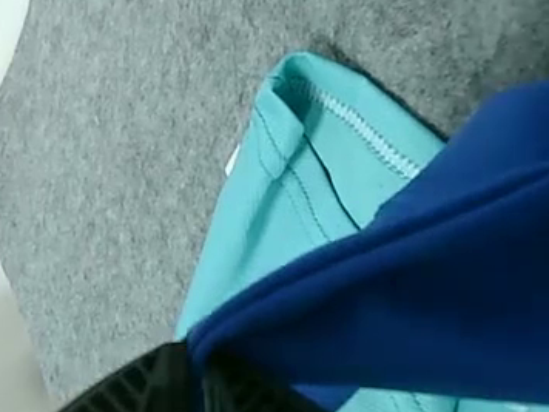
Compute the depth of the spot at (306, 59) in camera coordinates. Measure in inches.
7.7 in.
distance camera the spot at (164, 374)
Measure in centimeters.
12.1 cm.
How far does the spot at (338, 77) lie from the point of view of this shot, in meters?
0.185 m.
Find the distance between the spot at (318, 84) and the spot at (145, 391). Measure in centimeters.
10.5 cm.
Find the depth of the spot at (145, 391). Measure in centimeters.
11.4 cm.
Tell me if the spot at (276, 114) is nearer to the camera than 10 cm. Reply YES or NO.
NO.
